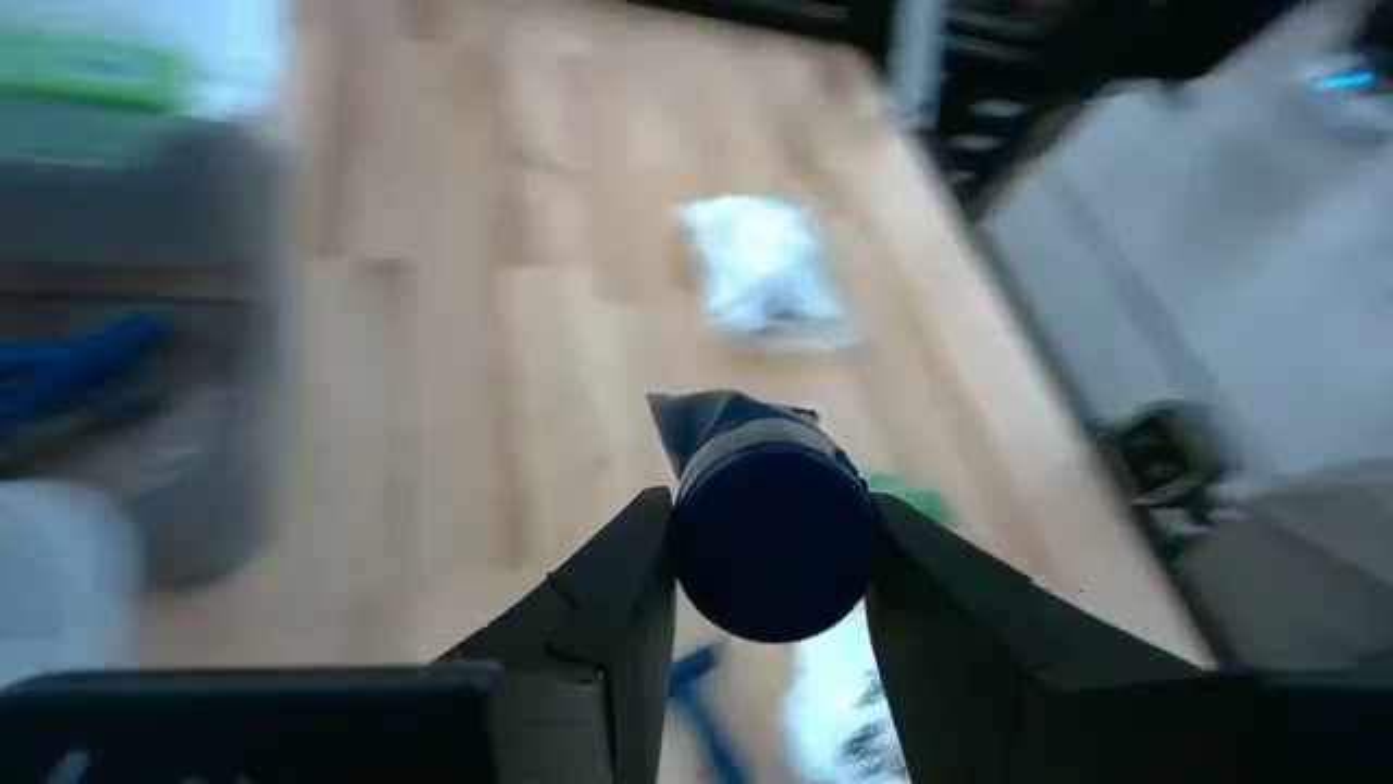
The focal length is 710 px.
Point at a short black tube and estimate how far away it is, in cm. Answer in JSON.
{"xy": [767, 519], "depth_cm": 9.4}
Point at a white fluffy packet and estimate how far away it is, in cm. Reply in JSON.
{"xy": [758, 266], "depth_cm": 37.4}
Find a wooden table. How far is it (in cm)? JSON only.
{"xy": [501, 305], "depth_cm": 33.3}
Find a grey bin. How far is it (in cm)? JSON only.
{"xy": [153, 327], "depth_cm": 24.3}
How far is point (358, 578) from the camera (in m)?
0.25
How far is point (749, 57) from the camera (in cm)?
54.0
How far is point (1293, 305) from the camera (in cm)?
248.5
